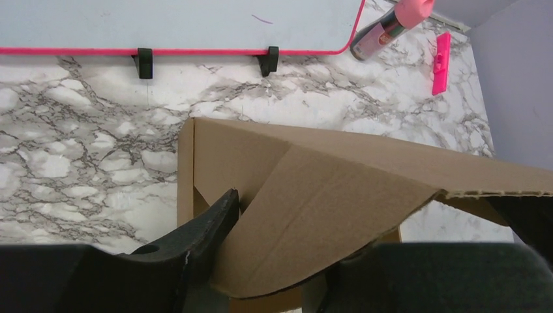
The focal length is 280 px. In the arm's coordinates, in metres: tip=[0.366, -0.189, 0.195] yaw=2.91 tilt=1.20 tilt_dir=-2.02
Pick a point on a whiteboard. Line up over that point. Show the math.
Whiteboard: pixel (171, 26)
Going straight down, the gripper lands at: (189, 216)
Error right in the image: about -0.043 m
Error up in the image: about 0.184 m
Image right, in the arm's axes = (cos(yaw), sin(yaw)) = (cos(2.91), sin(2.91)) = (-0.973, 0.230)
Image up, in the arm's axes = (-sin(yaw), cos(yaw)) = (-0.230, -0.973)
Move = error right * image right + error up * image up = -0.043 * (-0.973, 0.230) + 0.184 * (-0.230, -0.973) = (0.000, -0.189) m
Target = tip + move = (0.366, -0.189) + (0.000, -0.189) = (0.366, -0.378) m
Length of the move = sqrt(0.000^2 + (-0.189)^2) = 0.189 m
Lined up before the move (within 0.02 m)? 0.189 >= 0.02, so no
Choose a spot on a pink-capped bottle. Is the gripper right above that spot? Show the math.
Pink-capped bottle: pixel (398, 26)
Going straight down, the gripper lands at: (189, 216)
Error right in the image: about 0.251 m
Error up in the image: about 0.270 m
Image right, in the arm's axes = (cos(yaw), sin(yaw)) = (cos(2.91), sin(2.91)) = (-0.973, 0.230)
Image up, in the arm's axes = (-sin(yaw), cos(yaw)) = (-0.230, -0.973)
Move = error right * image right + error up * image up = 0.251 * (-0.973, 0.230) + 0.270 * (-0.230, -0.973) = (-0.306, -0.205) m
Target = tip + move = (0.366, -0.189) + (-0.306, -0.205) = (0.060, -0.394) m
Length of the move = sqrt((-0.306)^2 + (-0.205)^2) = 0.368 m
Lined up (within 0.02 m)? 0.368 >= 0.02, so no
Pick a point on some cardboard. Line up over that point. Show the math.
Cardboard: pixel (330, 185)
Going straight down, the gripper lands at: (189, 216)
Error right in the image: about -0.020 m (measured in the arm's xy plane; from this camera angle, the point appears right of the landing spot)
Error up in the image: about -0.009 m (measured in the arm's xy plane; from this camera angle, the point appears above the landing spot)
Image right, in the arm's axes = (cos(yaw), sin(yaw)) = (cos(2.91), sin(2.91)) = (-0.973, 0.230)
Image up, in the arm's axes = (-sin(yaw), cos(yaw)) = (-0.230, -0.973)
Move = error right * image right + error up * image up = -0.020 * (-0.973, 0.230) + (-0.009) * (-0.230, -0.973) = (0.022, 0.004) m
Target = tip + move = (0.366, -0.189) + (0.022, 0.004) = (0.388, -0.185) m
Length of the move = sqrt(0.022^2 + 0.004^2) = 0.022 m
Lined up before the move (within 0.02 m)? 0.022 >= 0.02, so no
